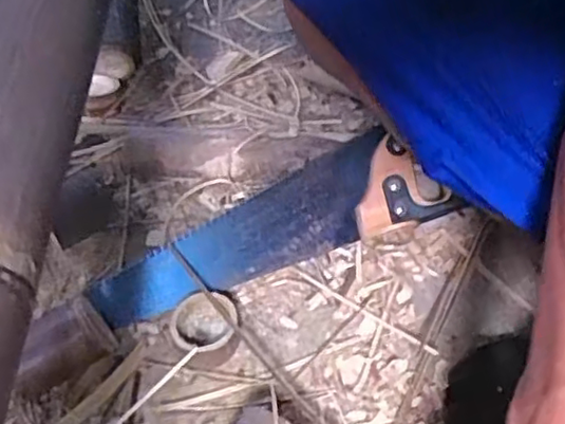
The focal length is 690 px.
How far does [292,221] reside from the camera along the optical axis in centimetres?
70.9

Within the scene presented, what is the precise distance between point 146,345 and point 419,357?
257 millimetres

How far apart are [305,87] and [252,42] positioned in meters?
0.118

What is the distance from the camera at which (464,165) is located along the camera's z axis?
463 millimetres

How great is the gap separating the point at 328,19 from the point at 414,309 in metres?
0.317

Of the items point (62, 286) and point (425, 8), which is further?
point (62, 286)

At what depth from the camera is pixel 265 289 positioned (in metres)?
0.697

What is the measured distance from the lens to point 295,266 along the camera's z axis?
27.49 inches

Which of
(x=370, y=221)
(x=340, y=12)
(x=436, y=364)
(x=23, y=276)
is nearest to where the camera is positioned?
(x=23, y=276)

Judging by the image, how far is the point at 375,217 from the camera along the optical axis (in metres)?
0.701

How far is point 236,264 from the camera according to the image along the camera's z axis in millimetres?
694

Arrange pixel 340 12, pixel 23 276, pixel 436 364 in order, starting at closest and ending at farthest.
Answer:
pixel 23 276 < pixel 340 12 < pixel 436 364

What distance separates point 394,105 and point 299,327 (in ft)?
0.935

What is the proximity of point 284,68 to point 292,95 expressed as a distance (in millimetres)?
45

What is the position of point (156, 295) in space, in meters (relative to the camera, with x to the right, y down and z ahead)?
(-0.122, 0.081, 0.690)

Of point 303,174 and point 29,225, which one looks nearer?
point 29,225

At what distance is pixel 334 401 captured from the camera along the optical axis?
0.622 m

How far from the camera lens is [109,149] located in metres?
0.801

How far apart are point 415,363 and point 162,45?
1.760 ft

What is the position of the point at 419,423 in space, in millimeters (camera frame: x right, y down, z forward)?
(121, 185, 602)

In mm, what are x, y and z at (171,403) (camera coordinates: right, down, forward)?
(-97, 169, 630)

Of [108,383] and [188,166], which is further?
[188,166]

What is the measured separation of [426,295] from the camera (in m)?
0.668
